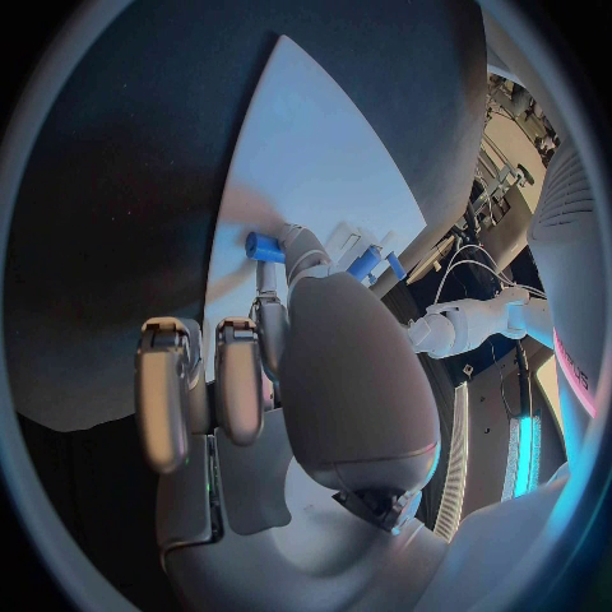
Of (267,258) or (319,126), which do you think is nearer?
(319,126)

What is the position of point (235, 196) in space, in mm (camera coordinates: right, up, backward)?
(-36, 48, -83)

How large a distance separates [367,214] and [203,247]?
15.3cm

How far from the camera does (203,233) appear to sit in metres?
0.091

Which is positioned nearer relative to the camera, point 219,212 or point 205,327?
point 219,212

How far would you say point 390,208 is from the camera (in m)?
0.176

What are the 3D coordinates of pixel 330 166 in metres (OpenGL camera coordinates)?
(0.020, 0.074, -0.099)

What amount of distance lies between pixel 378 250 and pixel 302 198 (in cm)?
11.6

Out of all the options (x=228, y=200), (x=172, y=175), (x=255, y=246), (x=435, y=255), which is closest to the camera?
(x=172, y=175)

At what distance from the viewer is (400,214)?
0.200m

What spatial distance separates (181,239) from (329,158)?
9.9 centimetres

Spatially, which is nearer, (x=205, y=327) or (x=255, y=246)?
(x=255, y=246)

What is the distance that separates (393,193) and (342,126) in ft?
0.350

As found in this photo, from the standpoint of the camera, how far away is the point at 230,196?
0.268 feet

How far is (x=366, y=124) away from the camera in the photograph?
84 millimetres

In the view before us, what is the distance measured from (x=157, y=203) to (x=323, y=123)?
9.3 centimetres

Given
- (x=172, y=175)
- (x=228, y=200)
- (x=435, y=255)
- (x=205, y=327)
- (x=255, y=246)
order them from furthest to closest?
1. (x=435, y=255)
2. (x=205, y=327)
3. (x=255, y=246)
4. (x=228, y=200)
5. (x=172, y=175)

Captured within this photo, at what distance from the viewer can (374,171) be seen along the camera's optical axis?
0.392ft

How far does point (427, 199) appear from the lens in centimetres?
21.6

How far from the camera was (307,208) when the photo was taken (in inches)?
4.64

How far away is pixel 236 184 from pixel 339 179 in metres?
0.074

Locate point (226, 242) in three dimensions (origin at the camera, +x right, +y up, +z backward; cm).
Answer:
(-4.8, 3.3, -10.2)

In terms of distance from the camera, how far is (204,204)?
79 mm
